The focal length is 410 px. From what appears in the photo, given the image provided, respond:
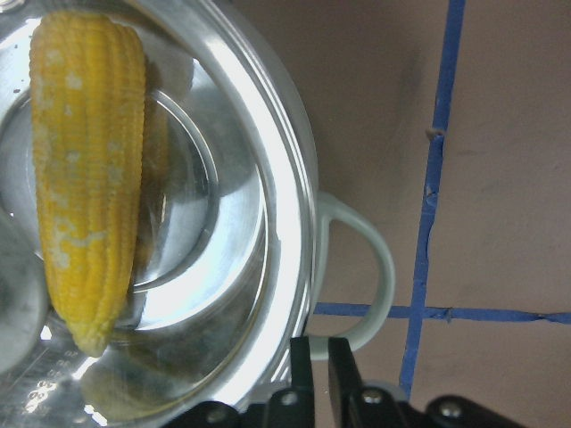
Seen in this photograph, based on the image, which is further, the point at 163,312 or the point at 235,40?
the point at 163,312

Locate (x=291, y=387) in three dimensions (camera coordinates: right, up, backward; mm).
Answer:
(1, -50, -120)

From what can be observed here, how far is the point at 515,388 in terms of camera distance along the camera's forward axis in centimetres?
32.3

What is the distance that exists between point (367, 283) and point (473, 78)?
154mm

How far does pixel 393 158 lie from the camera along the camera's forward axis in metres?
0.276

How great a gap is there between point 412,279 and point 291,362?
185 millimetres

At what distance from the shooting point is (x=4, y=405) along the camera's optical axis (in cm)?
21.4

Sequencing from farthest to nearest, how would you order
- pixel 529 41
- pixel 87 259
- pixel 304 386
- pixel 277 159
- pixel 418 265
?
pixel 418 265 → pixel 529 41 → pixel 87 259 → pixel 277 159 → pixel 304 386

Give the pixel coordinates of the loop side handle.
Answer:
(381,267)

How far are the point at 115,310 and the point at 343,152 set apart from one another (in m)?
0.169

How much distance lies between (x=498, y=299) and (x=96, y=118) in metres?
0.286

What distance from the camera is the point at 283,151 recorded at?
5.85 inches

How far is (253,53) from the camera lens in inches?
5.46

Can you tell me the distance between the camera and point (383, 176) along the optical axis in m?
0.279

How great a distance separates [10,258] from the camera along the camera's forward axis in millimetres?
121

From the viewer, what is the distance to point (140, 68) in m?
0.192

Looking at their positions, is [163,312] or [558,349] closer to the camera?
[163,312]

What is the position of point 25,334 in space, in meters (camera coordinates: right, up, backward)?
(-0.080, -0.037, -0.126)
